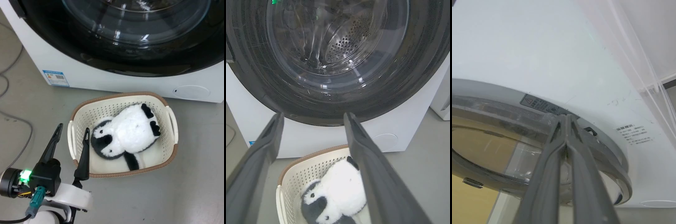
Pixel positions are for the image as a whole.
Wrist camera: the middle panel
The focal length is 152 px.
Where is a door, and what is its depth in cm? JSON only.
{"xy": [249, 77], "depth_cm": 35.1}
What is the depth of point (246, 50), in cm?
32.2
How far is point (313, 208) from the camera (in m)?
0.402
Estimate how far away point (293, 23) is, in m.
0.348
